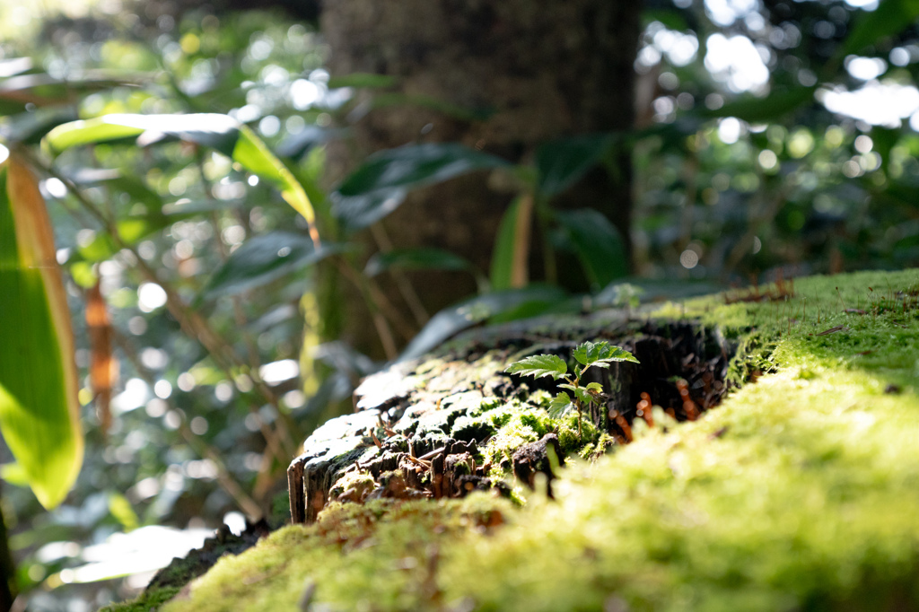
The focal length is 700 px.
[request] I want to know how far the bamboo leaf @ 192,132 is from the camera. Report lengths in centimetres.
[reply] Roughly 35.9 centimetres
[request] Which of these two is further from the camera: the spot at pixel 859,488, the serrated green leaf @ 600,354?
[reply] The serrated green leaf @ 600,354
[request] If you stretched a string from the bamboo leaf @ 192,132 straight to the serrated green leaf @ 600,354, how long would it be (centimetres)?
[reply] Roughly 24.0 centimetres
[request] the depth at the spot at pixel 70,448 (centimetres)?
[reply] Roughly 36.9 centimetres
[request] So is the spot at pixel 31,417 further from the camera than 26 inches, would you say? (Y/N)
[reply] N
